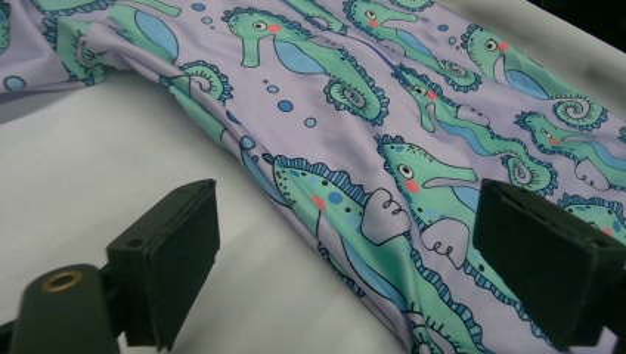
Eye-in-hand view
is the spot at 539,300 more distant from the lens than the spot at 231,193 Nope
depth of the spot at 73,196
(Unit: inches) 4.6 inches
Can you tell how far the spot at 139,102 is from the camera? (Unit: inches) 6.0 inches
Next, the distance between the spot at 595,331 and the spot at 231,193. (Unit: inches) 4.7 inches
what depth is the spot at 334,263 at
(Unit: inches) 4.9 inches
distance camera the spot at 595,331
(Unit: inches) 2.7 inches
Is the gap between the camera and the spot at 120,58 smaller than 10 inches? Yep
